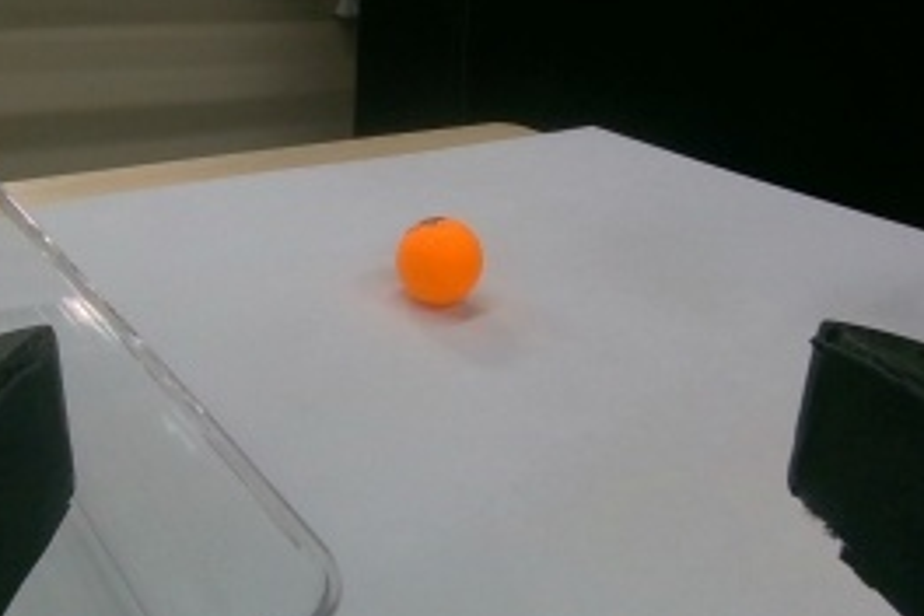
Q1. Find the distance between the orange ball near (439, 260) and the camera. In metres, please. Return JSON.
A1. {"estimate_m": 0.336}

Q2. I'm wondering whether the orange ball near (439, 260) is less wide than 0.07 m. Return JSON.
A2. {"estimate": true}

